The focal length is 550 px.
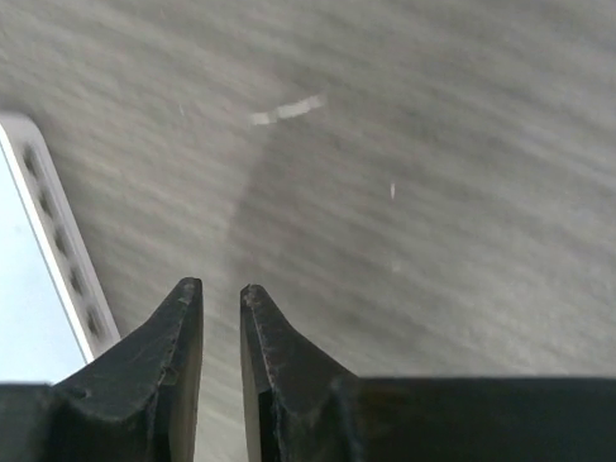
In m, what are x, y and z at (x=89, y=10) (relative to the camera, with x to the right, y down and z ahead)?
(-0.075, -0.076, 0.179)

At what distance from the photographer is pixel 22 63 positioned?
0.602ft

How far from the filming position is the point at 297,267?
18.5 centimetres

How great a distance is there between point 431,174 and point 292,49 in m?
0.06

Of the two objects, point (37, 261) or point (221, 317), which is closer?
point (37, 261)

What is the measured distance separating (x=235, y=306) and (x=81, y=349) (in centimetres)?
5.4

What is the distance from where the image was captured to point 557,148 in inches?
6.78

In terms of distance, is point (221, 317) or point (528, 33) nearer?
point (528, 33)

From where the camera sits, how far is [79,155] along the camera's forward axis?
18.7cm

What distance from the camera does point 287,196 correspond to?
7.15 inches

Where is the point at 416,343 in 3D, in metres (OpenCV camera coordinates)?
(0.035, 0.037, 0.185)

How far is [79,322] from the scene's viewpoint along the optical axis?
0.561ft

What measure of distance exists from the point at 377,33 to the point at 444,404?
0.507 ft

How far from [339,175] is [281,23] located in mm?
52

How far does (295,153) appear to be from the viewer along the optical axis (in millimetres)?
179

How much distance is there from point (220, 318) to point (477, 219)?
9.0 cm

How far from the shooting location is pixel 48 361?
17.4 centimetres

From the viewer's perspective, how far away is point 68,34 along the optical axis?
181 mm

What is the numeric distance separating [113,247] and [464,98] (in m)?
0.13

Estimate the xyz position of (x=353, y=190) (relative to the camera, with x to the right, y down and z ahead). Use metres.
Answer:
(0.014, -0.013, 0.179)
